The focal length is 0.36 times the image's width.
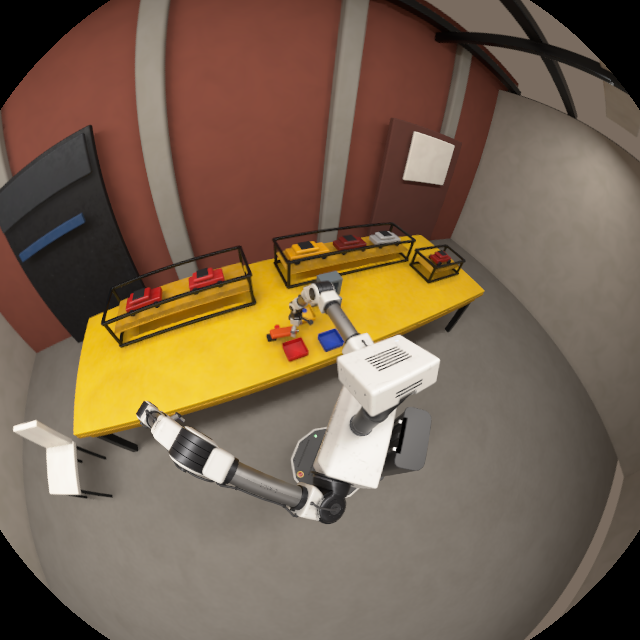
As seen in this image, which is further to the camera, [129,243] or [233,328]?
[129,243]

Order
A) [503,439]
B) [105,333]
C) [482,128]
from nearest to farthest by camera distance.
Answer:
[105,333], [503,439], [482,128]

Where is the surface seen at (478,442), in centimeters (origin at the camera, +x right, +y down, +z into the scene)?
(157.1, 121.5, 168.1)

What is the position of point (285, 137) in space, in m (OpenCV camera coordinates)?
(-0.351, -1.856, 1.816)

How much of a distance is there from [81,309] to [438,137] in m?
5.06

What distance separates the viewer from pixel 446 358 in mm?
2323

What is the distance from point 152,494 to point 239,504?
2.610ft

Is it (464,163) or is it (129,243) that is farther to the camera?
(464,163)

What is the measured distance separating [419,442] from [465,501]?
5.909 ft

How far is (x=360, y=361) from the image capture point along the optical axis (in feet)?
1.28

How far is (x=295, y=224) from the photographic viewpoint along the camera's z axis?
270.3cm

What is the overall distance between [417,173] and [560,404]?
12.855 feet

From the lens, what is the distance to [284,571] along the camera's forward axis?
94.9 centimetres

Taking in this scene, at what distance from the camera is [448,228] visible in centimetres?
410.5

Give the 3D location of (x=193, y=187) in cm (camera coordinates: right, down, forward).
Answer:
(-126.1, -132.1, 179.5)

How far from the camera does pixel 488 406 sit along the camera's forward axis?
1.94 m

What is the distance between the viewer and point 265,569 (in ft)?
3.09

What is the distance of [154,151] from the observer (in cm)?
124.1

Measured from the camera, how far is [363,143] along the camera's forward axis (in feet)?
7.11

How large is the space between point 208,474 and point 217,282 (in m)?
1.18

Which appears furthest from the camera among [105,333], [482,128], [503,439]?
[482,128]

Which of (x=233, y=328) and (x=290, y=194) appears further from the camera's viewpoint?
(x=290, y=194)

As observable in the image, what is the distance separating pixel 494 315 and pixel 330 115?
3.52 m
